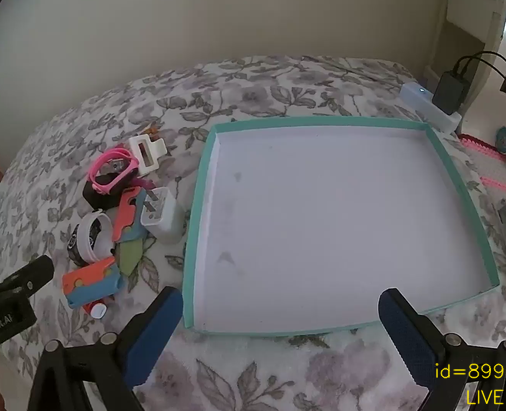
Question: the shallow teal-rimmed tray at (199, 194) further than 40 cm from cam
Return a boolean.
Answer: false

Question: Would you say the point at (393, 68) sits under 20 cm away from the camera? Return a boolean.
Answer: false

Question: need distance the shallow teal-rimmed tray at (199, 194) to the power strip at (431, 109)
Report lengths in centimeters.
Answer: approx. 37.4 cm

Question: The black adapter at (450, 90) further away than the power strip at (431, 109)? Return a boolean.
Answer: false

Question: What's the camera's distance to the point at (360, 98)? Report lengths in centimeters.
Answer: approx. 33.3 cm

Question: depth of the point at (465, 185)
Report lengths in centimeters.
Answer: approx. 18.5 cm

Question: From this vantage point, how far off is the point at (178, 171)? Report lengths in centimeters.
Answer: approx. 29.0 cm

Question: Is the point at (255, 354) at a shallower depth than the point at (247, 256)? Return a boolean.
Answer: true

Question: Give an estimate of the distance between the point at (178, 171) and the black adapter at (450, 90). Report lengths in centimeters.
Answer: approx. 41.2 cm

